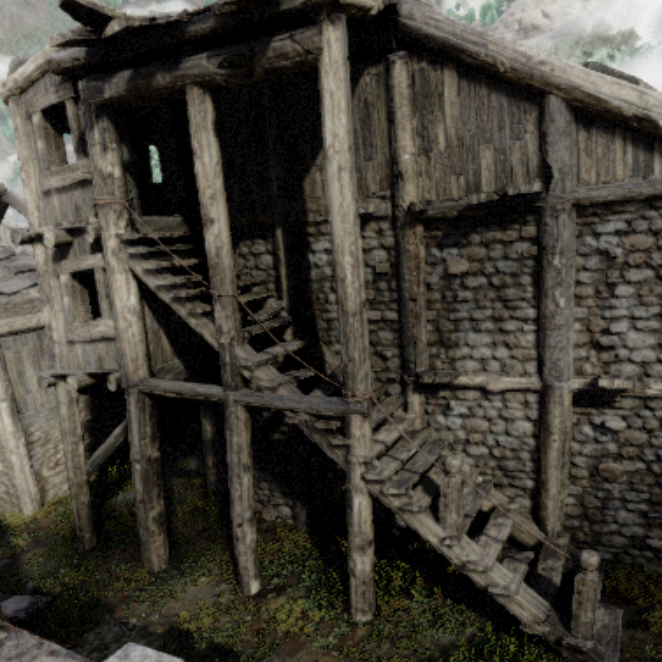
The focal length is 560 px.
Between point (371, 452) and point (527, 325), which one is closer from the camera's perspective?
point (371, 452)

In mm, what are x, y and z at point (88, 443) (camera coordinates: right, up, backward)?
(-7217, -3406, -16384)

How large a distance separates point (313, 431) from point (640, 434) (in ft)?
16.8

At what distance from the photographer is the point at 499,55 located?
885cm

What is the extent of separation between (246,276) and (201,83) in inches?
147

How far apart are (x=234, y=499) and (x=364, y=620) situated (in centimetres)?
309

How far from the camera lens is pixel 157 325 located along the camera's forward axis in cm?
1103

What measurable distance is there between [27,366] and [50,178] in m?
6.29

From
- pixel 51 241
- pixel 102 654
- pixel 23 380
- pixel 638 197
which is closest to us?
pixel 638 197

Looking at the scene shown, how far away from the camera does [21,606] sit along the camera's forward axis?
9975 mm

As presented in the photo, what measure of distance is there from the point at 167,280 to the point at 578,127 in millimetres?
6809

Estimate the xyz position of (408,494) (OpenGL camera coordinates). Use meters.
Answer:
(1.21, -2.57, -8.50)

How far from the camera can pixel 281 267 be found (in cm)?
1115

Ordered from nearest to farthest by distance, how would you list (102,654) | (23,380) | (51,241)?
(102,654), (51,241), (23,380)

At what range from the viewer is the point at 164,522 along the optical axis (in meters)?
11.2

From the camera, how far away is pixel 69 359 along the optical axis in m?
11.5

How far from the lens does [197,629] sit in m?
9.36

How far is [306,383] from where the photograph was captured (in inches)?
450

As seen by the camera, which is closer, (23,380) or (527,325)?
(527,325)

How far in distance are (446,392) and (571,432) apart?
218cm

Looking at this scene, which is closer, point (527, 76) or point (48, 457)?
point (527, 76)

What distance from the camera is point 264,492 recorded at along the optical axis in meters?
12.4

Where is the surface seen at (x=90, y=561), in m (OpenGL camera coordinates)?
(-5.26, -5.05, -11.68)
